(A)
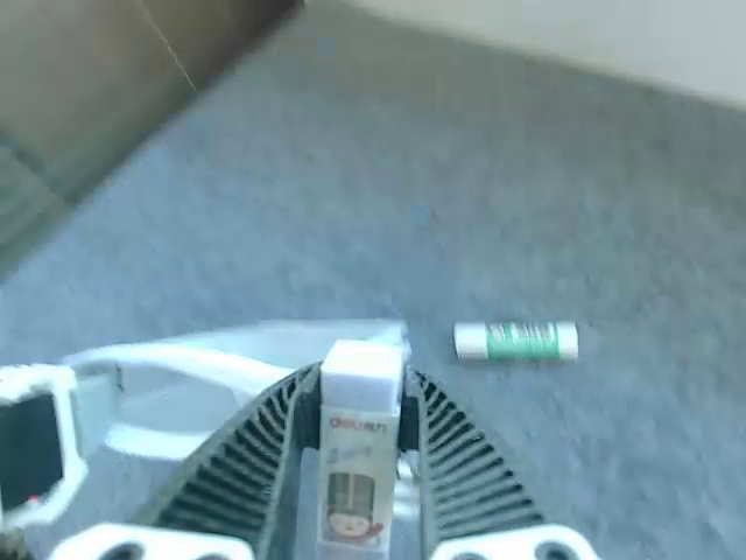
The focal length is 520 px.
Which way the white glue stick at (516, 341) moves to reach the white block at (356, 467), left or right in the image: left.
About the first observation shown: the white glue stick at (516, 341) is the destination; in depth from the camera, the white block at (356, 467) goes farther
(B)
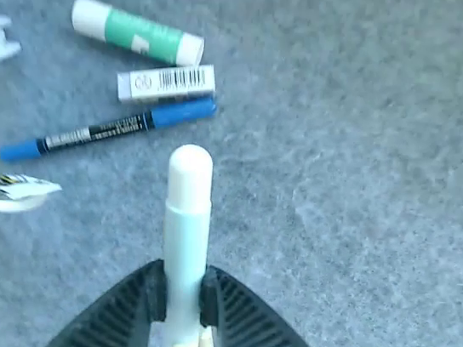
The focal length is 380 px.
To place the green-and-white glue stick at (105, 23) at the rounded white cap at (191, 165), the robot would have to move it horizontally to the right in the image.
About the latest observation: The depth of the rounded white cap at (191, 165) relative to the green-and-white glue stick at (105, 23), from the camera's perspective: closer.
